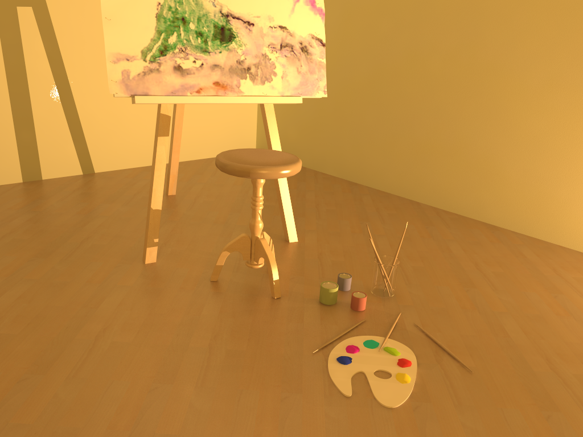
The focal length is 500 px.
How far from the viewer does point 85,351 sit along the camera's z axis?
5.41ft

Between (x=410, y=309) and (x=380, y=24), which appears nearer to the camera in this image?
(x=410, y=309)

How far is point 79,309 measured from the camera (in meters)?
1.89

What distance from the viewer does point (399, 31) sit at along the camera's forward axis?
3.34 meters

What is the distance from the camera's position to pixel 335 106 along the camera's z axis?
3.86 metres

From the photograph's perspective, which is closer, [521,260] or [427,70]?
[521,260]

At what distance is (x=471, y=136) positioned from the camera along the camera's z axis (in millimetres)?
3110

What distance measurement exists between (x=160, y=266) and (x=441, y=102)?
204 cm

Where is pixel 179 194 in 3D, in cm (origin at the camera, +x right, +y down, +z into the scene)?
(-73, -16, 331)

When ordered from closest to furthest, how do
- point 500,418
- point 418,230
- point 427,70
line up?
point 500,418
point 418,230
point 427,70

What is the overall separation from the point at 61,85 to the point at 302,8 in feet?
5.97

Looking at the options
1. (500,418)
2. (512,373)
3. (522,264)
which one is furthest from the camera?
(522,264)

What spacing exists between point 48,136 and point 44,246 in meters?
1.26

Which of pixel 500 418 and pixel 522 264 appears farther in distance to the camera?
pixel 522 264

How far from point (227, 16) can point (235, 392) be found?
63.7 inches

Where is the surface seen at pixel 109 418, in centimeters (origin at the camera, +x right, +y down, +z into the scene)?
(-50, 55, 138)

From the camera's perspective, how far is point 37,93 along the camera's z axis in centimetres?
325

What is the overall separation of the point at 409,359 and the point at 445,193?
1.83 m

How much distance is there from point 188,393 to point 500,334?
3.86ft

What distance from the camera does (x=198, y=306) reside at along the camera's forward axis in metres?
1.96

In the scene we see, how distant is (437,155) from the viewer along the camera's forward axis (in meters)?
3.30

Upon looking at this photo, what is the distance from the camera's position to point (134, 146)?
3.82 m

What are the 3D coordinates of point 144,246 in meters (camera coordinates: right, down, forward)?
(-0.68, 0.13, 2.32)
